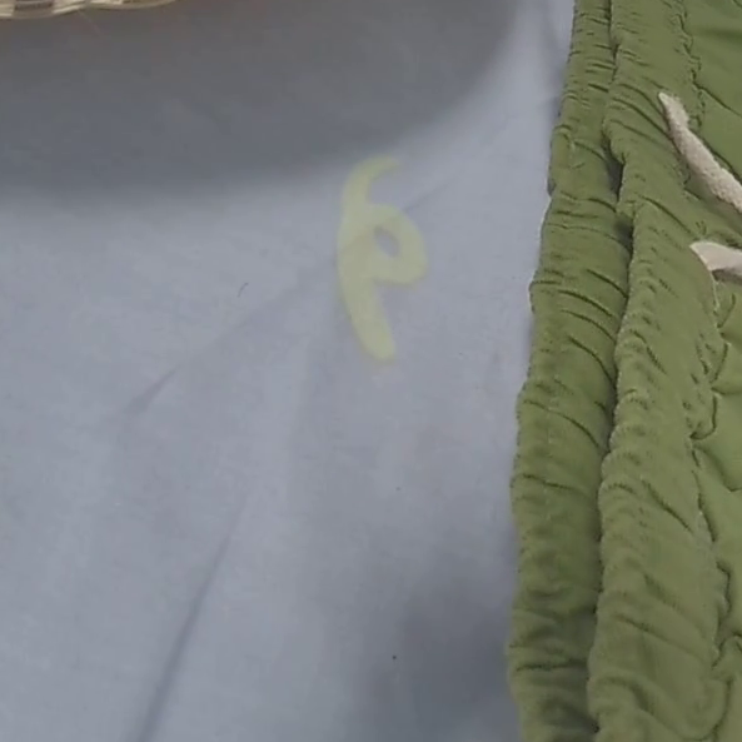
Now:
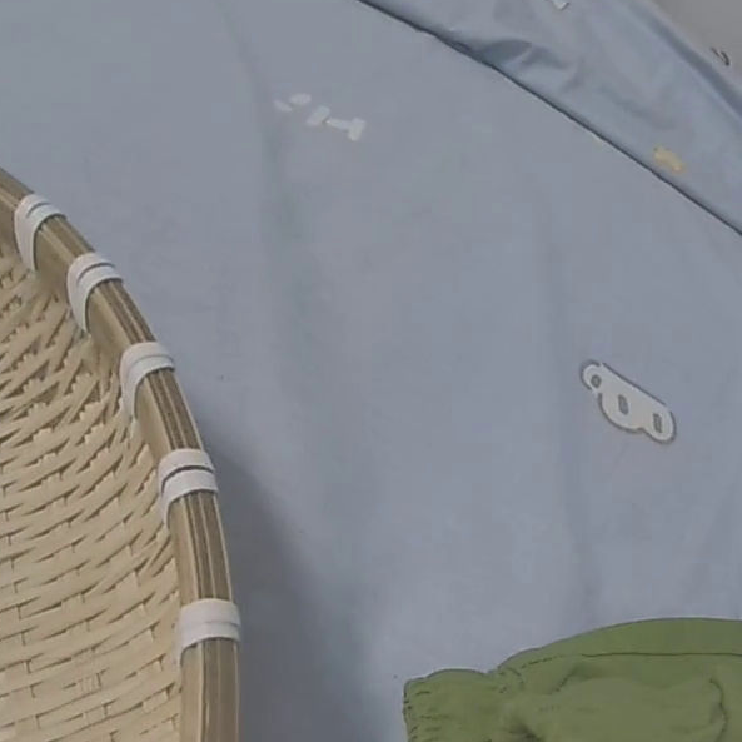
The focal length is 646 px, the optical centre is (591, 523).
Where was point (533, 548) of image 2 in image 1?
out of view
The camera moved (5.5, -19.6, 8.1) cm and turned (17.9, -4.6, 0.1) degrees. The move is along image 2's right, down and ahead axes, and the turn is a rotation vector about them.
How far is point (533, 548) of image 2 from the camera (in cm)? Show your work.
Same point in image 1: out of view, so can't triangulate
Depth ≈ 22.7 cm
